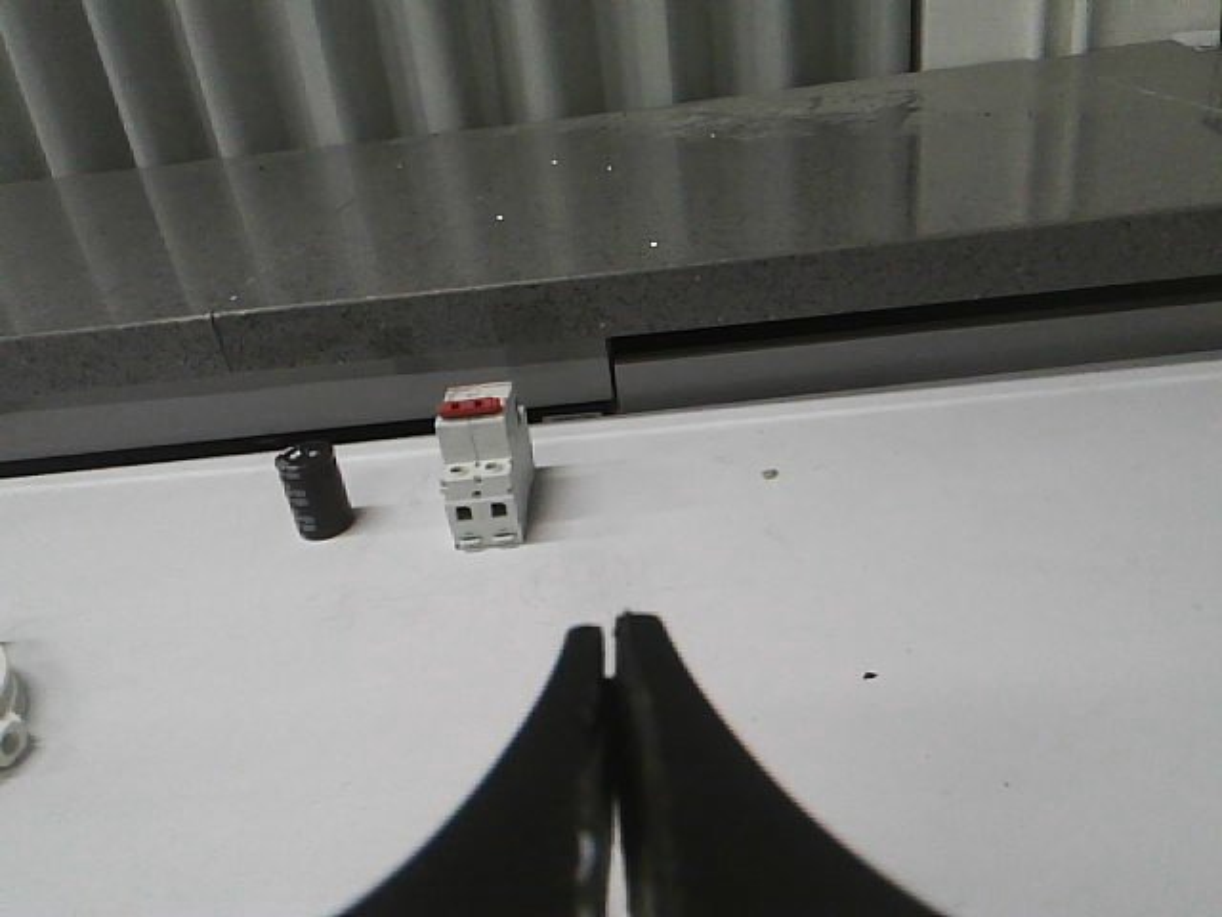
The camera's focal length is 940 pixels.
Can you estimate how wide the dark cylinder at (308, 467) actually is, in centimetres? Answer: approx. 2.8 cm
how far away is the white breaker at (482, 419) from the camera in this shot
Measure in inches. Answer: approx. 18.2 in
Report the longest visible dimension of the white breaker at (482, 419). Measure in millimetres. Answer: approx. 83 mm
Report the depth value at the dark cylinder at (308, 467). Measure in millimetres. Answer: approx. 486 mm
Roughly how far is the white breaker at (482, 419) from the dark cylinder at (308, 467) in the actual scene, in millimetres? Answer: approx. 99 mm
